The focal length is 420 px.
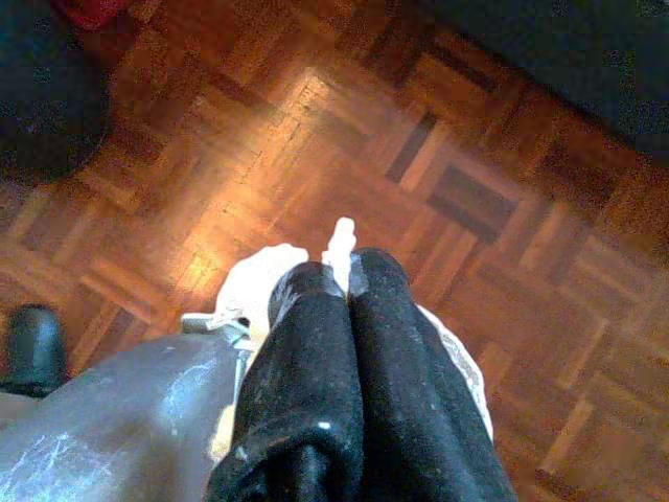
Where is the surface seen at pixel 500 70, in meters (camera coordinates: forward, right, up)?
(0.709, 0.284, 0.301)

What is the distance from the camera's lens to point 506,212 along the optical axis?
0.713m

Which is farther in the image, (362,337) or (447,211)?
(447,211)

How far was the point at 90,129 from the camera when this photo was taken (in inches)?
24.75

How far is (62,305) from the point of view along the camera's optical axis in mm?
640

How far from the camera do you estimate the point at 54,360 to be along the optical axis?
629 millimetres

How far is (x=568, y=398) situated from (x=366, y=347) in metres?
0.811

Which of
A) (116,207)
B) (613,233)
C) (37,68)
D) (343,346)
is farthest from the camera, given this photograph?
(613,233)

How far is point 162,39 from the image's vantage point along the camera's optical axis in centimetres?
65.1

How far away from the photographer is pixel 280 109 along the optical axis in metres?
0.673

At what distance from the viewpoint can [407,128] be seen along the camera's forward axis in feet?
2.286

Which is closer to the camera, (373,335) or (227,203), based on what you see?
(373,335)

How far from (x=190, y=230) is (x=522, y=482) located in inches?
27.60

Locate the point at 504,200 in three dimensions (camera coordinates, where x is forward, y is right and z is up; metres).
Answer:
(0.714, 0.292, 0.081)

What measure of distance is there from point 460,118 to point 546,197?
20.1 cm

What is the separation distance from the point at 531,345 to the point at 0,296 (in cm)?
85.2

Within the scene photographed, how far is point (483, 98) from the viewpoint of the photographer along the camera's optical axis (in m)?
0.709

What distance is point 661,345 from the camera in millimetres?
739

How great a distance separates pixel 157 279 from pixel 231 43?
0.390 meters

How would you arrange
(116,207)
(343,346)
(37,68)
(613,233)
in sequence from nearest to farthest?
(343,346) < (37,68) < (116,207) < (613,233)

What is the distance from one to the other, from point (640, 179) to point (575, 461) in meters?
0.507

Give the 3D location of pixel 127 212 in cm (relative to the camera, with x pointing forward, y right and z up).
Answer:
(64.6, -31.7, 5.4)

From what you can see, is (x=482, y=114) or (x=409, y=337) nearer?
(x=409, y=337)
